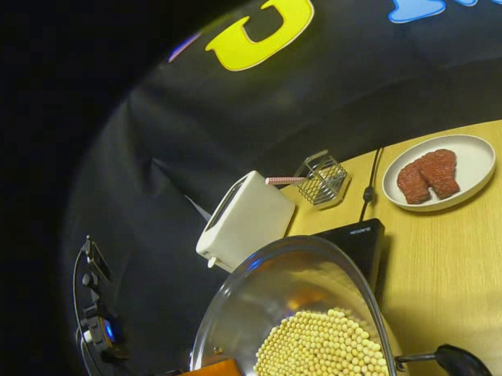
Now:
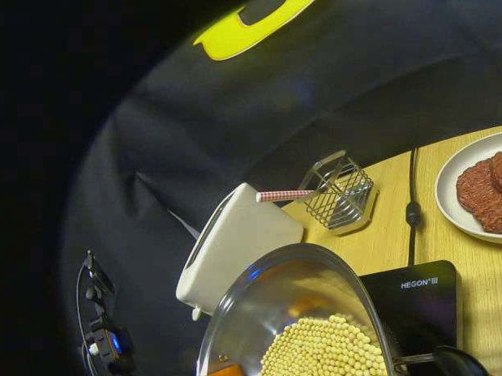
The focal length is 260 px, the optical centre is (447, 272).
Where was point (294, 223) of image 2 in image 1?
[289, 202]
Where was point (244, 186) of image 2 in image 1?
[254, 173]
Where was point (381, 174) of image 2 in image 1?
[353, 167]
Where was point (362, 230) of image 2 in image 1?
[336, 206]
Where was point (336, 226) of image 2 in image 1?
[318, 203]
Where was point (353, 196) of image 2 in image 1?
[331, 182]
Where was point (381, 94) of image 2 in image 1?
[356, 107]
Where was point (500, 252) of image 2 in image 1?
[416, 217]
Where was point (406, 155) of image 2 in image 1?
[372, 153]
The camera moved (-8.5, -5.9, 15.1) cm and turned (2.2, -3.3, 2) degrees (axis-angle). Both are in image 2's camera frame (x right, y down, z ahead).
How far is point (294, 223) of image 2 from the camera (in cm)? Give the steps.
In image 1: (289, 202)
Lens distortion: too large to triangulate
Estimated depth: about 40.2 cm
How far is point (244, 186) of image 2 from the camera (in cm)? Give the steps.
In image 1: (254, 173)
Lens distortion: too large to triangulate
Estimated depth: about 30.4 cm
